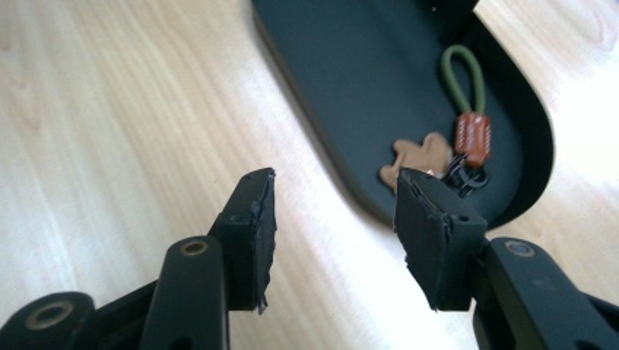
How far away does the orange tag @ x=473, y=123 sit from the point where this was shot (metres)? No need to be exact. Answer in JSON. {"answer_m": 0.24}
